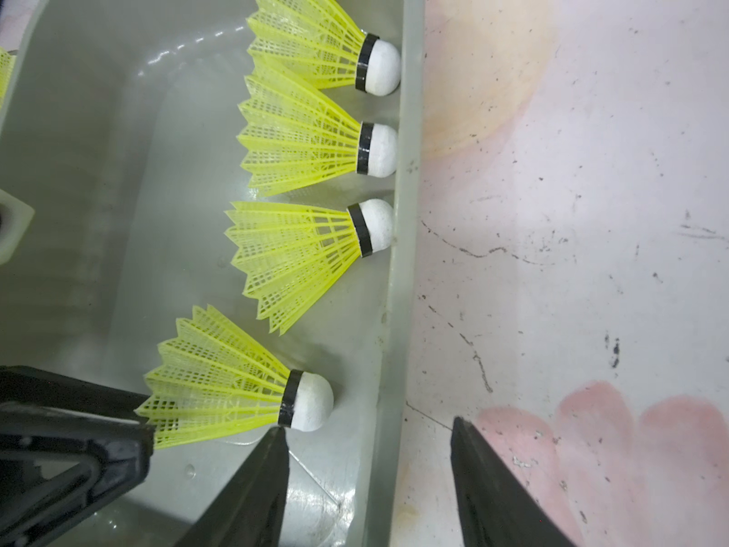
Figure out the depth difference between the spot at pixel 84,214 and the closer table at 620,236
In cm, please.
around 7.8 cm
From the camera, how far is the spot at pixel 161,511? In cm, please.
around 18.6 cm
What distance separates the spot at pixel 722,368 from the camera? In cm, please.
around 12.8 cm
Judge whether the spot at pixel 712,325 lies more than 23 cm away from the camera. (yes/no)
no
I want to know how far the spot at pixel 237,357 is from the camera. In cm, please.
around 14.7 cm
In this picture, how far from the camera is the spot at pixel 317,405? In cm, please.
around 15.2 cm
What depth would a depth sensor at the camera report for the spot at pixel 537,309? In cm, please.
around 15.0 cm
